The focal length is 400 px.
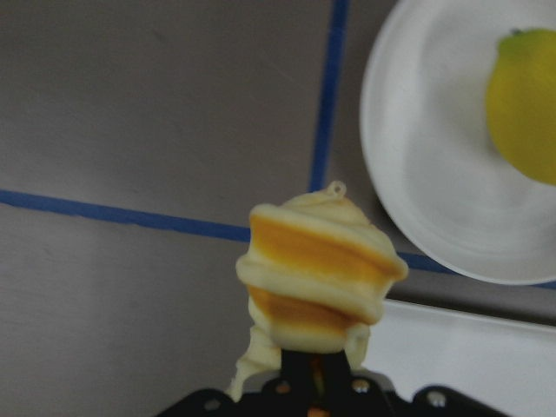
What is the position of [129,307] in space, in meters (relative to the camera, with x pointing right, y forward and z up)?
(-0.108, 0.292, -0.071)

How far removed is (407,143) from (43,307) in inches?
11.13

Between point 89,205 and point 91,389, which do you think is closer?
point 89,205

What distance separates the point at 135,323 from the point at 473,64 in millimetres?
298

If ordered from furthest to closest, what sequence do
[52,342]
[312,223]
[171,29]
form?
[52,342], [171,29], [312,223]

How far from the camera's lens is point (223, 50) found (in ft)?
0.878

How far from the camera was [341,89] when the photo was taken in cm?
27.3

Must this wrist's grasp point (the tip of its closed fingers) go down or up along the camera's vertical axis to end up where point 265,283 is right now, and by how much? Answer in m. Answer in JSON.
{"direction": "up", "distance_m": 0.030}

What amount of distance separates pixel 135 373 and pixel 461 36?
1.087 ft

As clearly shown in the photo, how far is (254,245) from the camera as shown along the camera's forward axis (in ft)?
0.507

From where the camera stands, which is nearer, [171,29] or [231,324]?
[171,29]

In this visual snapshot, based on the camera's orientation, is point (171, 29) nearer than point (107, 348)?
Yes

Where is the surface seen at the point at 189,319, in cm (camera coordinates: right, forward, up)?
(-6.6, 29.5, -8.1)

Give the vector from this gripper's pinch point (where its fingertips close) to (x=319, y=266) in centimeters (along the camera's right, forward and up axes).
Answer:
(0.2, -1.5, 3.7)

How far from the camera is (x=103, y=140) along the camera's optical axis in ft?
0.900

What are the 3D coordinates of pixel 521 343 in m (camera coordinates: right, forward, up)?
(0.181, 0.301, -0.101)

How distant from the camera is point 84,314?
29.2 cm

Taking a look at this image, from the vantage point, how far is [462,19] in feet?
0.879

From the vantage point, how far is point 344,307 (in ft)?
0.477

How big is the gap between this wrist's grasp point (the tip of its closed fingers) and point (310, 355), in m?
0.021

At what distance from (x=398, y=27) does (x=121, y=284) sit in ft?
0.853

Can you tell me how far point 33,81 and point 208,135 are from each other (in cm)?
12.1

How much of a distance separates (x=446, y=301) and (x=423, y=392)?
208 mm

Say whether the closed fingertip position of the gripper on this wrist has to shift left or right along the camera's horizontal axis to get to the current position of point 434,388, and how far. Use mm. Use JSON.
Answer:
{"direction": "right", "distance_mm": 29}

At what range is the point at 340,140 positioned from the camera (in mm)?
278

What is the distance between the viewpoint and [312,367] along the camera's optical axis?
0.128 meters

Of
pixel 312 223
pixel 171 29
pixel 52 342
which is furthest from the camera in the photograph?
pixel 52 342
